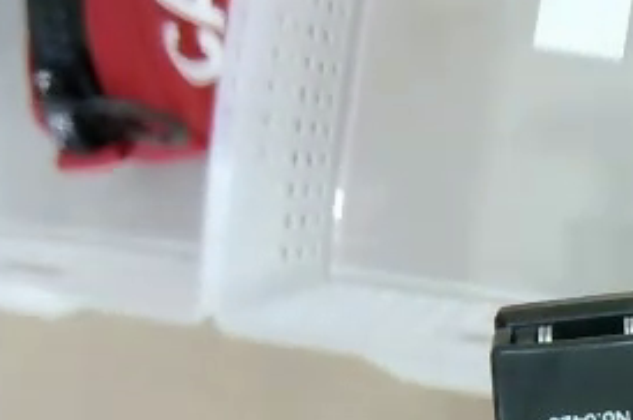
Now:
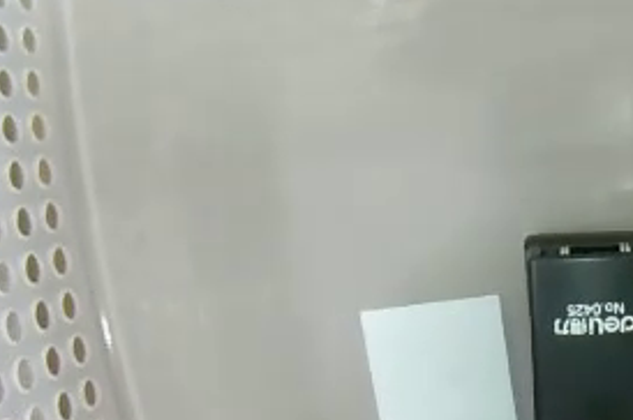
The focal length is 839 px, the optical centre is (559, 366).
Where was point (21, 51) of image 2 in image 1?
out of view
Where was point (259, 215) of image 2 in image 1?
out of view
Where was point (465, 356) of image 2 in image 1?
out of view
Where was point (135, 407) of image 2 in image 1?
out of view
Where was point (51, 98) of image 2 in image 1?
out of view
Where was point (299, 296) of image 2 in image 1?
out of view
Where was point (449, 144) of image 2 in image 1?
out of view
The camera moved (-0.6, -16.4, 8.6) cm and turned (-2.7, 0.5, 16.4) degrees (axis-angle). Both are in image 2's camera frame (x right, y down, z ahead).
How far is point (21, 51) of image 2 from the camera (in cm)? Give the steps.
In image 1: out of view, so can't triangulate
Depth ≈ 17.1 cm
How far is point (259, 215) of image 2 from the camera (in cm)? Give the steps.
In image 1: out of view, so can't triangulate
Depth ≈ 19.9 cm
